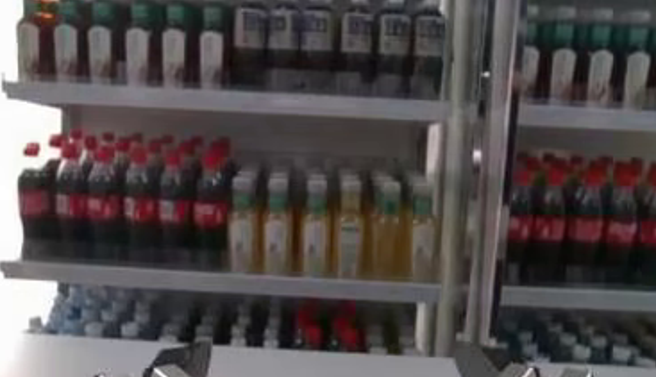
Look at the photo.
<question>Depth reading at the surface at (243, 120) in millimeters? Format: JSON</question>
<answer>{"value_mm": 1471}</answer>
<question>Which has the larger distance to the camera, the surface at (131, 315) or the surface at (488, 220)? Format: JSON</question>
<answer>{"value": "surface at (131, 315)"}</answer>
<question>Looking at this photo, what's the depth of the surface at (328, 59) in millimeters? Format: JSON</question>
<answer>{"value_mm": 1177}</answer>
